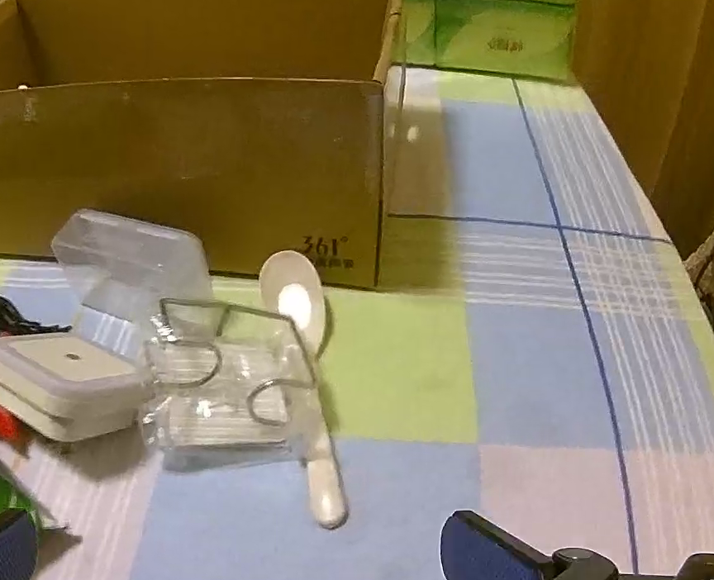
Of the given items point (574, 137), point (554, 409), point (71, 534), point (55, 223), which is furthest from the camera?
point (574, 137)

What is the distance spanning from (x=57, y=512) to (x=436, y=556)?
172 millimetres

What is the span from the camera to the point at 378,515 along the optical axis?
256 millimetres

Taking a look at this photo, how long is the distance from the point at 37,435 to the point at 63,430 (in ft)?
0.177

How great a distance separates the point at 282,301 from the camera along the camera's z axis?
334 millimetres

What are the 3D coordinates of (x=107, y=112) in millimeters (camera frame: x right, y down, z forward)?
(-122, -93, 287)

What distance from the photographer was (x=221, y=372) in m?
0.285

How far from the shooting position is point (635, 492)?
0.873 ft

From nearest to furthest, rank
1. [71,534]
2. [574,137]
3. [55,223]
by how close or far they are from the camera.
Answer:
1. [71,534]
2. [55,223]
3. [574,137]

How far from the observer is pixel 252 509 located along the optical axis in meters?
0.254

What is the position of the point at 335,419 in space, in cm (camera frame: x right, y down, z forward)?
(-1.0, 6.2, 29.2)

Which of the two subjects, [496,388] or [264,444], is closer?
[264,444]

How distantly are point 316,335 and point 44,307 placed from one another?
6.70 inches

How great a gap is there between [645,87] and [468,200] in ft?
1.866

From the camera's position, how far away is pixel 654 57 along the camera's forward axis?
0.771 metres

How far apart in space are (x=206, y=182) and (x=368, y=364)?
12.7 cm

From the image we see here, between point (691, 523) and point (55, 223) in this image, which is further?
point (55, 223)

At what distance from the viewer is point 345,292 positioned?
0.355m

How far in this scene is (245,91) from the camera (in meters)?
0.274

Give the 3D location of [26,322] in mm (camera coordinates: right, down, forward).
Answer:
(-185, 15, 314)

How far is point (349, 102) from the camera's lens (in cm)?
27.4

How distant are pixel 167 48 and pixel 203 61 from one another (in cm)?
3.3
